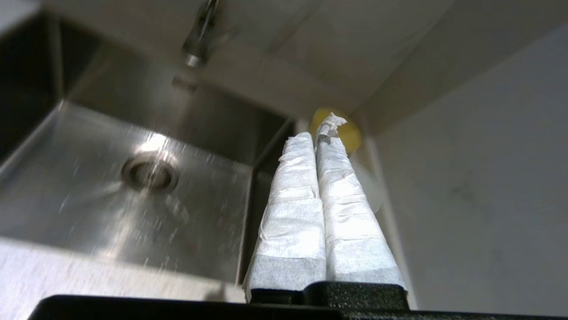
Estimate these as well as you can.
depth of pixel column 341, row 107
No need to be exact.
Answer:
around 74 cm
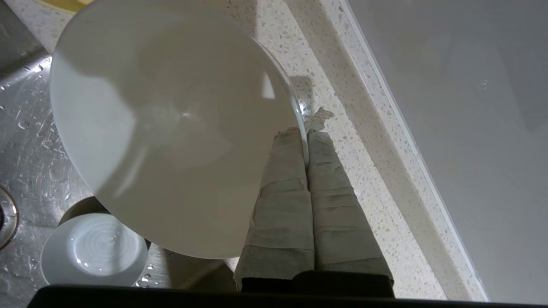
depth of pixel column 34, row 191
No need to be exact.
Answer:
around 38 cm
